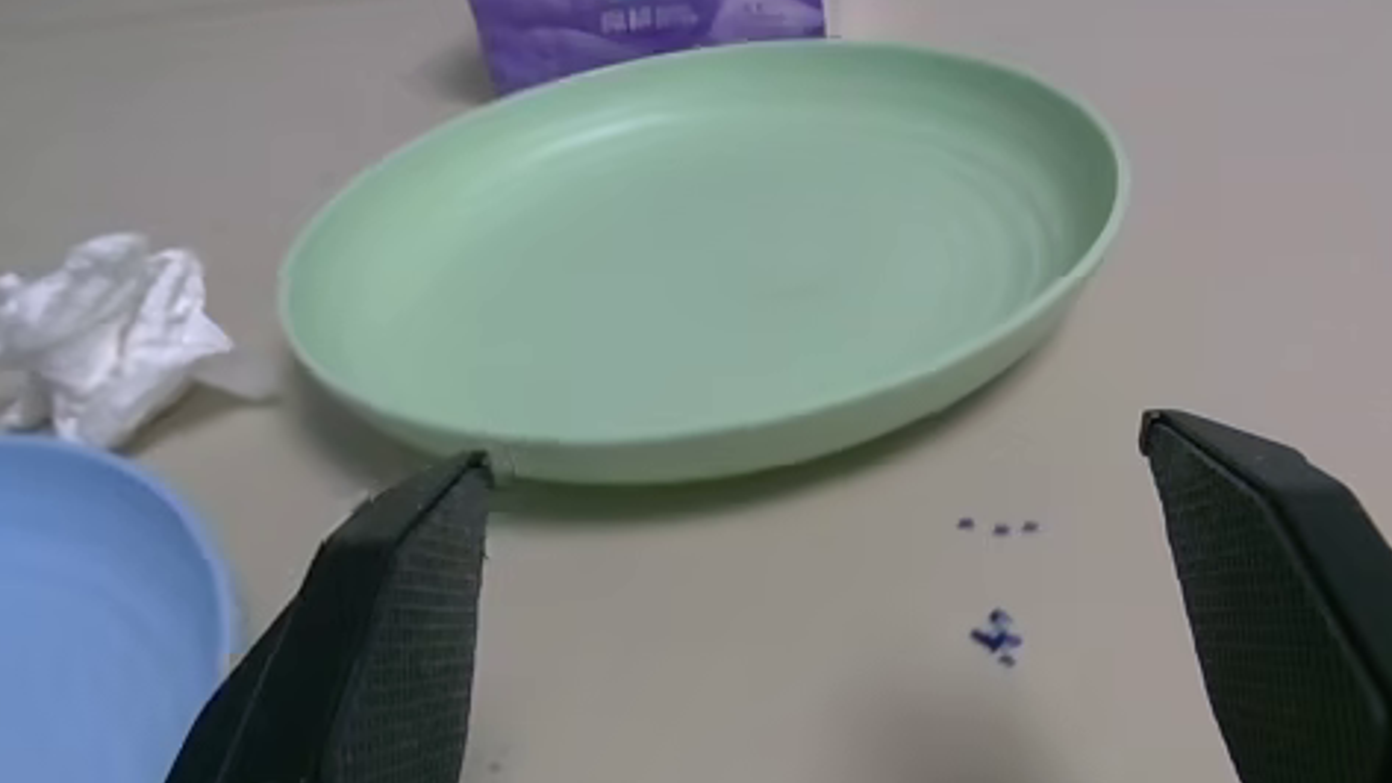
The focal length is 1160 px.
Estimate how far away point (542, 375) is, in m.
0.258
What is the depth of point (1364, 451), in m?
0.206
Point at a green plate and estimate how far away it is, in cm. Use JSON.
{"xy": [704, 263], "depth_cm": 28.8}
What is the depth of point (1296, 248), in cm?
26.1
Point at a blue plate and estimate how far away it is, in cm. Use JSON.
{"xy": [19, 607], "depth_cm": 22.1}
